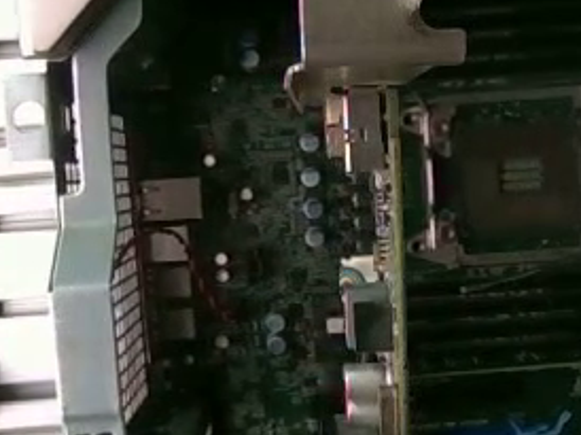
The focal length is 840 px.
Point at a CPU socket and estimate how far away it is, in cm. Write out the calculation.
Pixel: (518, 160)
Endpoints: (507, 92), (514, 262)
Apparent span = √((514 − 507)² + (262 − 92)²) = 170 px
Physical span ≈ 7.5 cm
Distance from the camera = focal length × physical span / apparent span = 840 × 7.5 / 170 = 37.1 cm
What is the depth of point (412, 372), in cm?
36.8
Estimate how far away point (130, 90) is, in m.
0.331
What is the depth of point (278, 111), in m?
0.366
